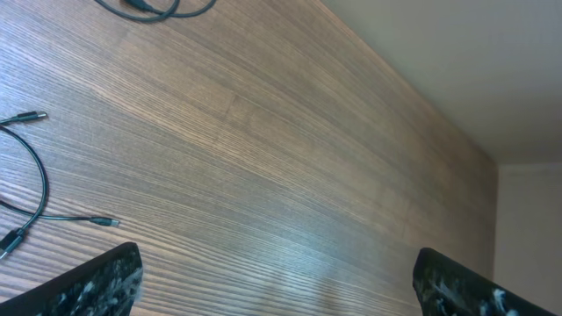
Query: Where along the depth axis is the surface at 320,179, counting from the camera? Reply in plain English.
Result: Roughly 52.0 cm from the viewpoint.
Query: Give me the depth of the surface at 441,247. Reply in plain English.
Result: It's roughly 71.7 cm from the lens.
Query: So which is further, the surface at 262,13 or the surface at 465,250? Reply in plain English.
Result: The surface at 465,250 is more distant.
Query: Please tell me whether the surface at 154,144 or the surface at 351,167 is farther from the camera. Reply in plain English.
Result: Probably the surface at 351,167.
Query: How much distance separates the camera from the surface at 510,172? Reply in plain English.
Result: 93.1 cm, roughly.
